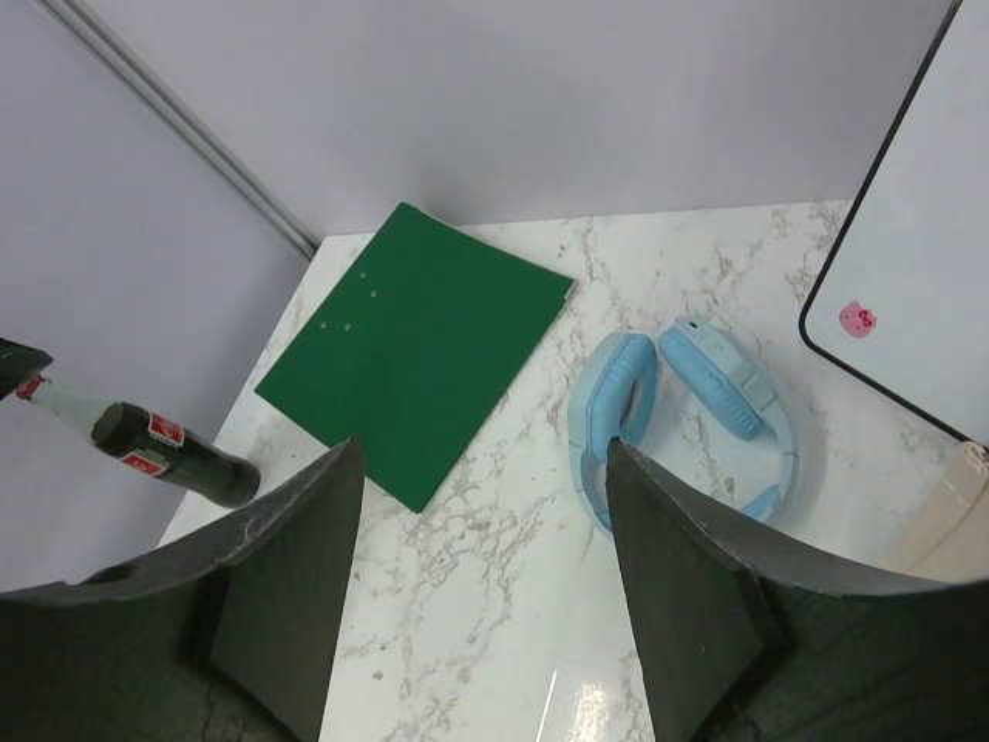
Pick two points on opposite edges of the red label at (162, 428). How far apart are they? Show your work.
True size ≈ 3.9 cm
Endpoints: (149, 422), (182, 439)
Apparent size = √((182 - 149)² + (439 - 422)²) = 37 px
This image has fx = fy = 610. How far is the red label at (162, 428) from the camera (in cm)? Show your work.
Distance = focal length · true size / apparent size = 610 · 3.9 / 37 = 64.3 cm
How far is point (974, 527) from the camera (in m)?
0.187
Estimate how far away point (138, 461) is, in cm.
65.1
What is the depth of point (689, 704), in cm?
9.0
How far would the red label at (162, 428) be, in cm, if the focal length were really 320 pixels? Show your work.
Distance = focal length · true size / apparent size = 320 · 3.9 / 37 = 33.7 cm
